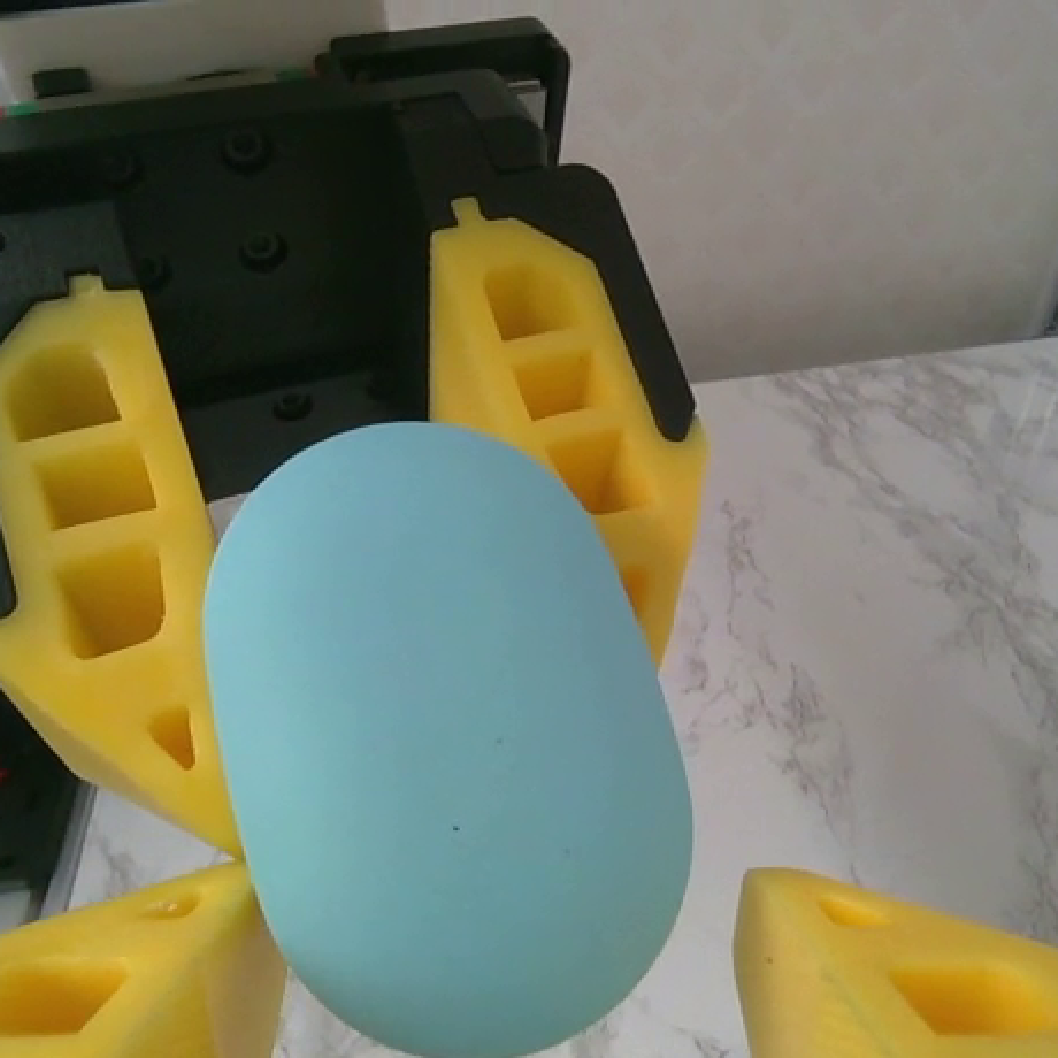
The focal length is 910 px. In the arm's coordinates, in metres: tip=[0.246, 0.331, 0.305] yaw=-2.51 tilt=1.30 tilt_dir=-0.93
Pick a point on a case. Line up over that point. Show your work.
Case: at (438, 734)
Going straight down, the gripper lands at: (512, 903)
Gap right in the picture ~ -0.005 m
Gap up in the picture ~ 0.002 m
Picture right, in the arm's axes = (cos(yaw), sin(yaw)) = (cos(-2.51), sin(-2.51)) = (-0.807, -0.590)
Picture up, in the arm's axes = (-sin(yaw), cos(yaw)) = (0.590, -0.807)
Move = gap right * picture right + gap up * picture up = -0.005 * (-0.807, -0.590) + 0.002 * (0.590, -0.807) = (0.005, 0.001) m
Goal = tip + move = (0.246, 0.331) + (0.005, 0.001) = (0.251, 0.332) m
Distance to move = sqrt(0.005**2 + 0.001**2) = 0.005 m
Lined up to begin with (within 0.02 m)? 0.005 < 0.02, so yes
